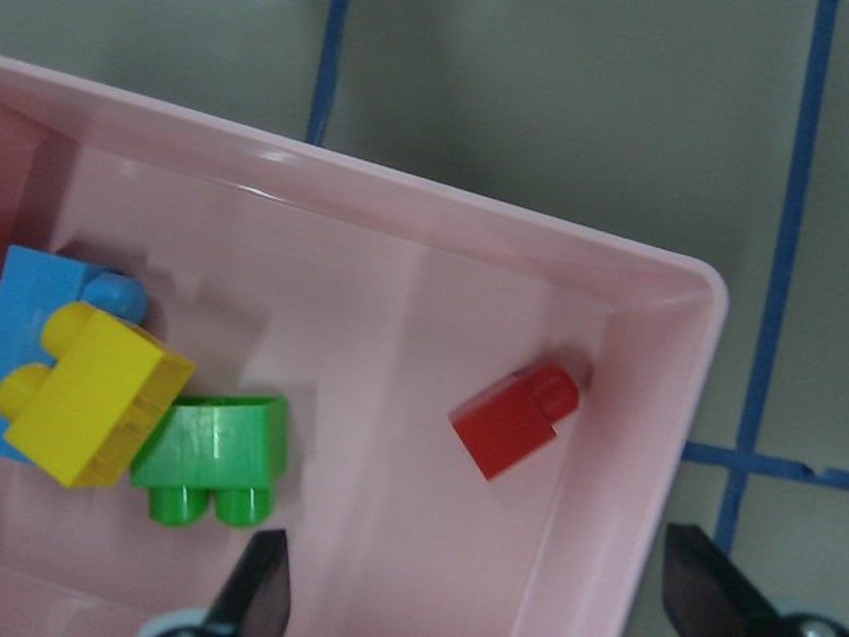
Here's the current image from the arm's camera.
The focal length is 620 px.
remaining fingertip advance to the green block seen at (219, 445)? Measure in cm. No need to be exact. 11 cm.
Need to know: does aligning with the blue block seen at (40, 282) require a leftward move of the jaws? Yes.
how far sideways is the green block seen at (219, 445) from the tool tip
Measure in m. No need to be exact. 0.11 m to the left.
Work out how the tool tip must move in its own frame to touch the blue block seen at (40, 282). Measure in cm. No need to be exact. 19 cm to the left; 6 cm up; 12 cm forward.
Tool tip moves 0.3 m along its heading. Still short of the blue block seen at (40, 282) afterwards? No.
